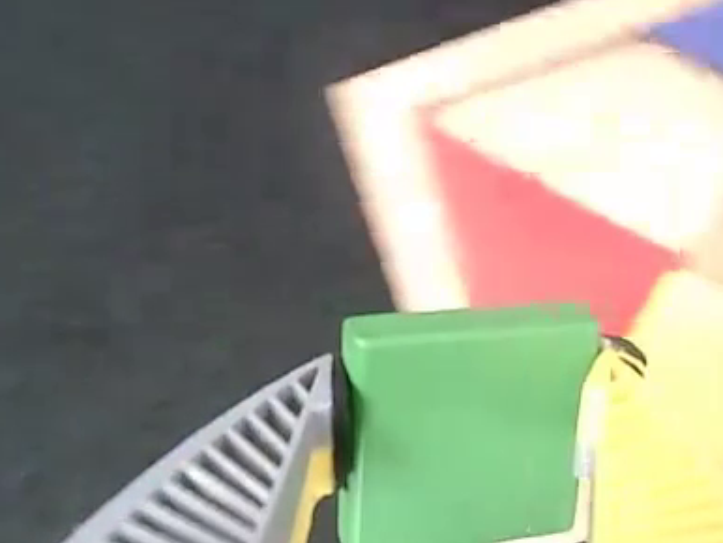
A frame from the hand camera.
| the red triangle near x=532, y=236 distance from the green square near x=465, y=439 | 66 millimeters |
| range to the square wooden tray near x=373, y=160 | 177 millimeters |
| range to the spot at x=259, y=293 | 191 millimeters |
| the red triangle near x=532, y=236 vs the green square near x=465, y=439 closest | The green square |
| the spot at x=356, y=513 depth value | 128 millimeters |
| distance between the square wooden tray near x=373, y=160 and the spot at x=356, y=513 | 77 millimeters |
